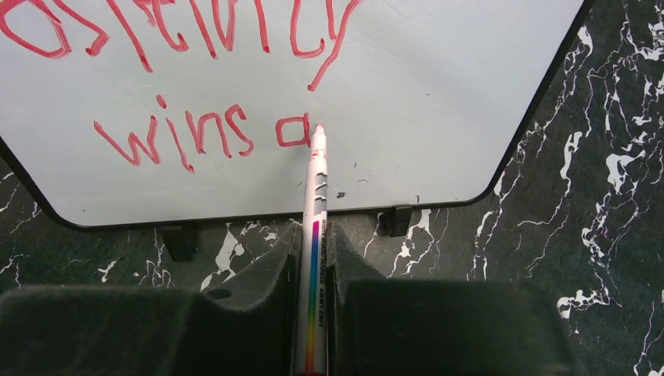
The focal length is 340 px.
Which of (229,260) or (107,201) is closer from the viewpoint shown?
(107,201)

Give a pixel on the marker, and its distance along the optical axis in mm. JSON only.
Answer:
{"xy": [315, 196], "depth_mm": 144}

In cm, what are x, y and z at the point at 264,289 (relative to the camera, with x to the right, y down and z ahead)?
(-1.5, 2.2, 7.7)

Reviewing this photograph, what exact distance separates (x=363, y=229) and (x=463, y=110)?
0.122 metres

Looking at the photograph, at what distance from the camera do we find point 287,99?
0.173m

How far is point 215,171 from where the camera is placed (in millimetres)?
201

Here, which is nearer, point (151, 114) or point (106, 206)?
point (151, 114)

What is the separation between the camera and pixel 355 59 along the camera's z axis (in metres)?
0.163

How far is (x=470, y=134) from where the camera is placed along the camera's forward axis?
21.0 cm

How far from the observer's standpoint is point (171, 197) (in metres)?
0.208

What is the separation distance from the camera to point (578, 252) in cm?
30.7

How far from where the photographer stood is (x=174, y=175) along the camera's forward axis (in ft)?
0.647

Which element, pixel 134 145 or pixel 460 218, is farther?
pixel 460 218

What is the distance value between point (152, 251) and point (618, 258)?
1.326 ft

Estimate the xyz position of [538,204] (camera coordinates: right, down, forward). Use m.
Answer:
(0.187, 0.012, 0.307)

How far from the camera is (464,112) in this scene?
0.197 meters

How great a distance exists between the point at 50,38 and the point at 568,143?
38.9 centimetres

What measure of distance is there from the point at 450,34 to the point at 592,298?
0.937 ft
